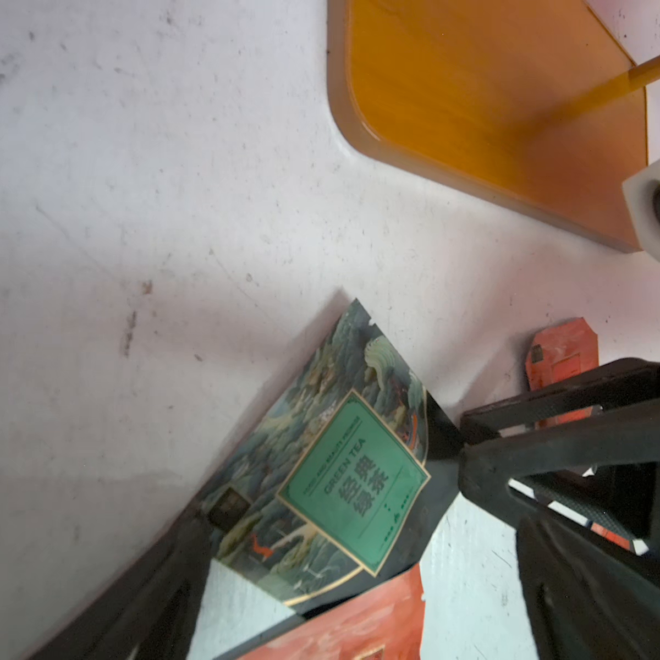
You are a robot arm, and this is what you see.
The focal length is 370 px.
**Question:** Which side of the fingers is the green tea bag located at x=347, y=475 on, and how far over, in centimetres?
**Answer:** 0.5cm left

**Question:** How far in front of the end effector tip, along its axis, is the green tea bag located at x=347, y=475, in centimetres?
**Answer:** 2.3cm

